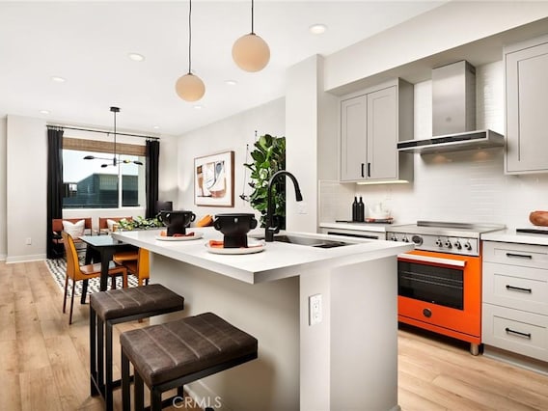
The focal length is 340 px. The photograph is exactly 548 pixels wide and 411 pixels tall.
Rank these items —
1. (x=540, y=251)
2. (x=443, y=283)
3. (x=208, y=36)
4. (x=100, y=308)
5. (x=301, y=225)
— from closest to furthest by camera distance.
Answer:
(x=100, y=308) → (x=540, y=251) → (x=443, y=283) → (x=208, y=36) → (x=301, y=225)

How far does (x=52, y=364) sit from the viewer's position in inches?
97.7

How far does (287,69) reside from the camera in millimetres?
4045

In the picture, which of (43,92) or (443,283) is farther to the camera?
(43,92)

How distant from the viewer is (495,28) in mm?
2501

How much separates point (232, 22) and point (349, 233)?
227cm

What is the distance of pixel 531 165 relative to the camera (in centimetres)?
252

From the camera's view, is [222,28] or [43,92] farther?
[43,92]

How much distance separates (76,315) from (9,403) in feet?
5.18

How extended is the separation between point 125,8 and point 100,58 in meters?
1.22

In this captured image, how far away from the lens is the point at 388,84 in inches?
135

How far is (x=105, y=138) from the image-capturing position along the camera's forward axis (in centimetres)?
759

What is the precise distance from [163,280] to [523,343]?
2554 millimetres

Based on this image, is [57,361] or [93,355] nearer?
[93,355]

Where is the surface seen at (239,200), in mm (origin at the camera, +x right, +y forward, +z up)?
(-620, 6199, 96)

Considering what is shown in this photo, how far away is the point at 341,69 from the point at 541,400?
3165 mm

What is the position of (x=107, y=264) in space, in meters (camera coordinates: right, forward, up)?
(-1.54, 3.18, -0.55)

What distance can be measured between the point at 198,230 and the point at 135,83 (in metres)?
3.16

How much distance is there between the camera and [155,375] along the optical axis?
1137mm

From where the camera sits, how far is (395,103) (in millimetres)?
3377

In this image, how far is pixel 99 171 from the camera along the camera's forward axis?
302 inches

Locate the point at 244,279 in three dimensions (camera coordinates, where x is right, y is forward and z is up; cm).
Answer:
(-9, 109, -23)

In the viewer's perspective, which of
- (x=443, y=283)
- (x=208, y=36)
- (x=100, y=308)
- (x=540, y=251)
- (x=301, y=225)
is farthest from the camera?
(x=301, y=225)
